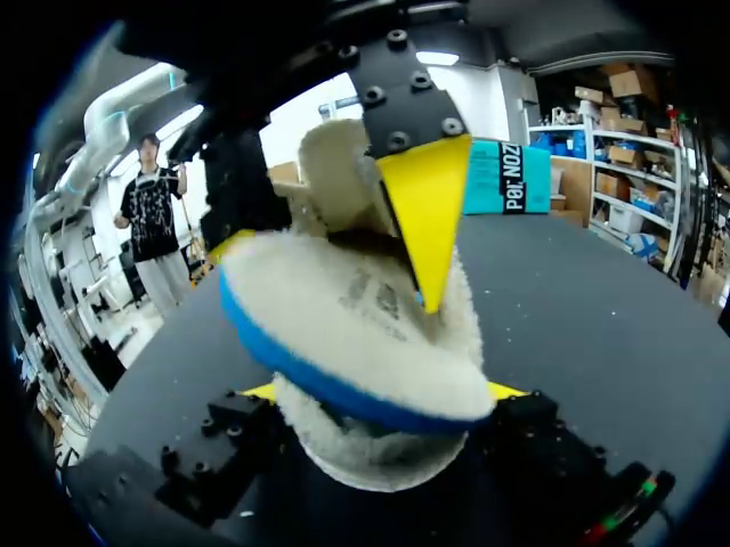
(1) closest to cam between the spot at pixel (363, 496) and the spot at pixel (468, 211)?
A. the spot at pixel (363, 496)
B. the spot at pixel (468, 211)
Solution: A.
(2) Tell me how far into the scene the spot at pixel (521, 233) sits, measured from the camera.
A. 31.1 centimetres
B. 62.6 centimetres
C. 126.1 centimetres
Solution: A.
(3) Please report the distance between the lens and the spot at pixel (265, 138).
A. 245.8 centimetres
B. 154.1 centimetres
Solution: A.
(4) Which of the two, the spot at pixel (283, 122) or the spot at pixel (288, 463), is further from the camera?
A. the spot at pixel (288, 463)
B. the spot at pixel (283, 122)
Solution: B.
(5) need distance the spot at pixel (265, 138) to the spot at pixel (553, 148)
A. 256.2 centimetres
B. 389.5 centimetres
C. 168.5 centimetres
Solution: B.
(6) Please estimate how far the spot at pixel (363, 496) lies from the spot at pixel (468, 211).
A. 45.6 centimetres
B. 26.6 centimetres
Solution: A.
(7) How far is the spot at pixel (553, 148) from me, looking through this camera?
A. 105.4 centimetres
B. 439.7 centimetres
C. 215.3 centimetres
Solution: C.
